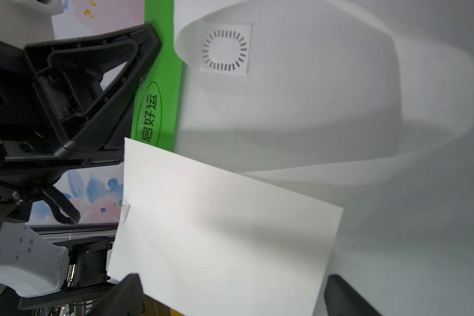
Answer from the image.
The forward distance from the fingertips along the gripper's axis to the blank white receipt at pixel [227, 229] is 0.026 metres.
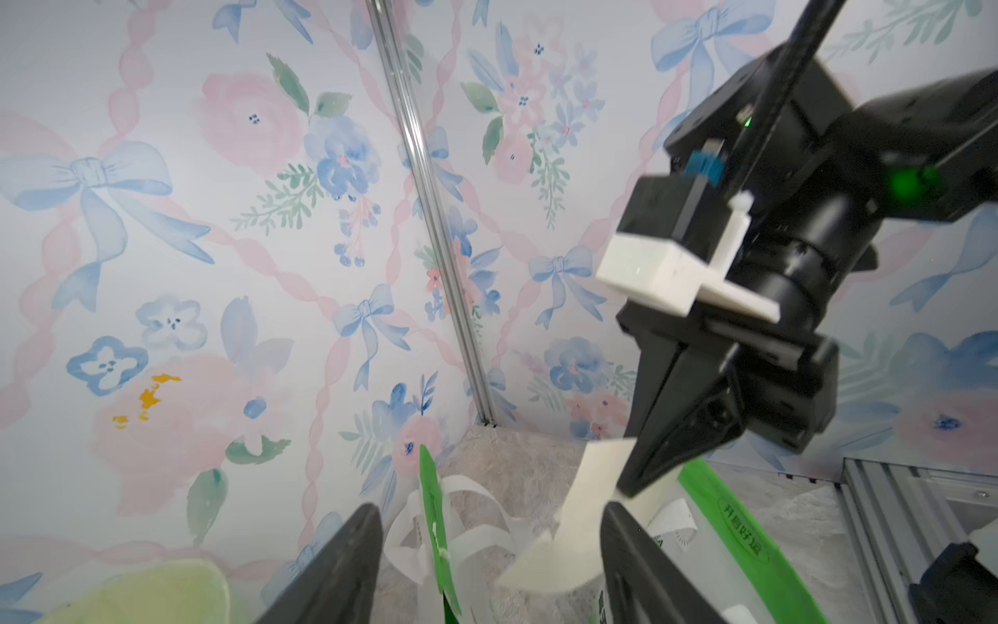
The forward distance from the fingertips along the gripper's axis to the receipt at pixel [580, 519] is 0.049 metres.
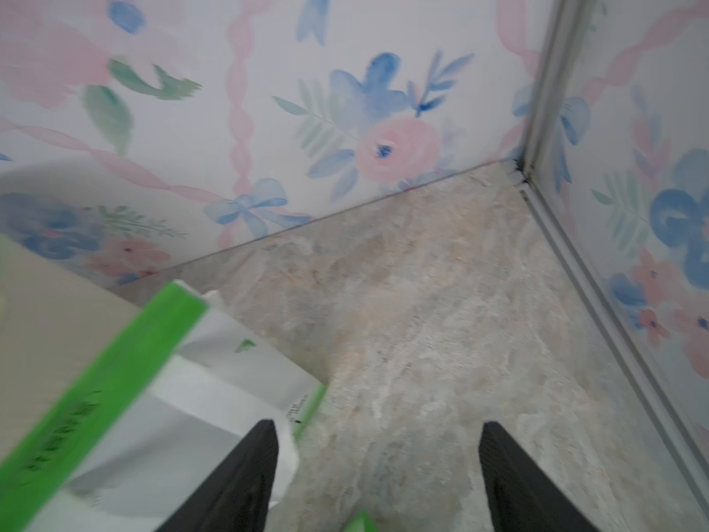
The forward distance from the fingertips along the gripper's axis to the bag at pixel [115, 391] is 0.069 metres.
